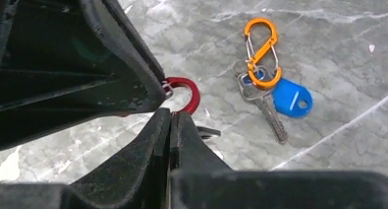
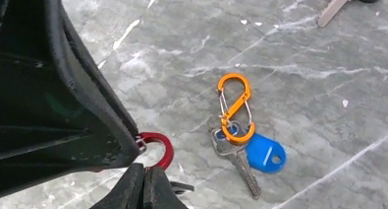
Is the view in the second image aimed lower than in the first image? no
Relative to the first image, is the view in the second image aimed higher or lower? higher
